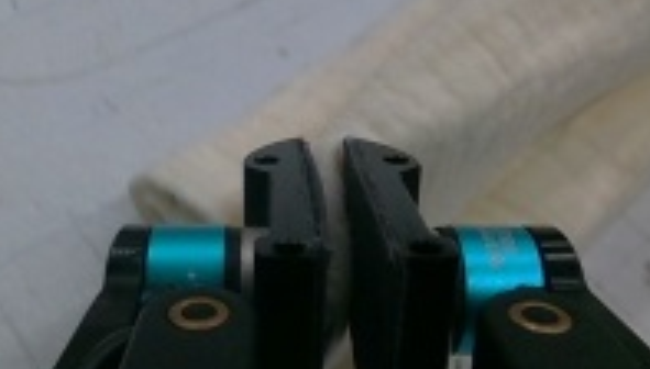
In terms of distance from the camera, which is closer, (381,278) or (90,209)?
(381,278)

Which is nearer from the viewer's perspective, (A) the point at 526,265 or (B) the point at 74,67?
(A) the point at 526,265

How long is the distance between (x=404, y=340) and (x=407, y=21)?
0.387 feet

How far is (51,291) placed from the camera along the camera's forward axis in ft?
0.42

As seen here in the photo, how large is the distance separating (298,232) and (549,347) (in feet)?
0.09

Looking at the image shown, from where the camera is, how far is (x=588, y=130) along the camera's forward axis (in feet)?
0.55

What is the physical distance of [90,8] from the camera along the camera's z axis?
0.17m

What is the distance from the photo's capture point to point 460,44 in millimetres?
142

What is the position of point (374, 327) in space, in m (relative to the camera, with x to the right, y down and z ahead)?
(0.006, 0.017, 0.085)

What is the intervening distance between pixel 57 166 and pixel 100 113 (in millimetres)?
16

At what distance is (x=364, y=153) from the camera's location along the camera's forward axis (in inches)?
3.99

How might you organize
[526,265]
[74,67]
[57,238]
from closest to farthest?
[526,265] < [57,238] < [74,67]

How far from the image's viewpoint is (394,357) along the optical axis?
7.9cm

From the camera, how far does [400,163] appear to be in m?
0.10

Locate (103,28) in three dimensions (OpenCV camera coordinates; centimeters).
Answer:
(-5.4, -3.8, 16.8)

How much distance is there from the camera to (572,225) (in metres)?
0.15

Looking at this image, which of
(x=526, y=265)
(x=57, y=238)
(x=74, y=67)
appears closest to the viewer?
(x=526, y=265)

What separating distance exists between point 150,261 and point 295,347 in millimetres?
19

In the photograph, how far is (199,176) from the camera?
125mm

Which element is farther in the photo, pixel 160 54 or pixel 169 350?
pixel 160 54

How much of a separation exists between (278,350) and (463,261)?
0.02 metres

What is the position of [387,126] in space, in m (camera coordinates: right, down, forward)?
(0.011, -0.010, 0.127)
